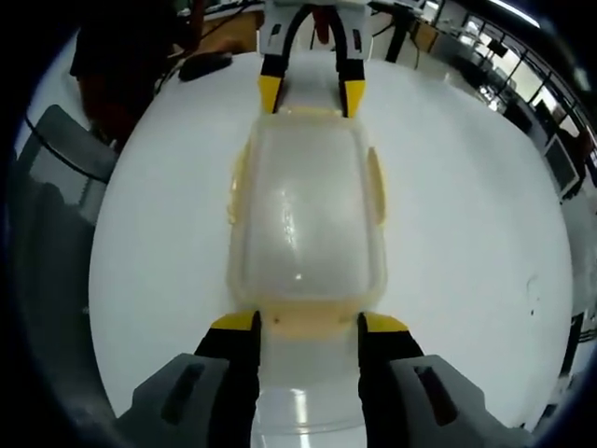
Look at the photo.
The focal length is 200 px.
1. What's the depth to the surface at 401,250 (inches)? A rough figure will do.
6
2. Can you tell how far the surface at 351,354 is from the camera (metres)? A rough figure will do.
0.12
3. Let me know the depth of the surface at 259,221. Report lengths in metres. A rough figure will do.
0.14
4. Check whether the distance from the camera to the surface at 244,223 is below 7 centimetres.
No.
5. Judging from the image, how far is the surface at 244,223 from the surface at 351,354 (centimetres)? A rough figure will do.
12
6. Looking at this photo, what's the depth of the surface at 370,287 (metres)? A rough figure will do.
0.13
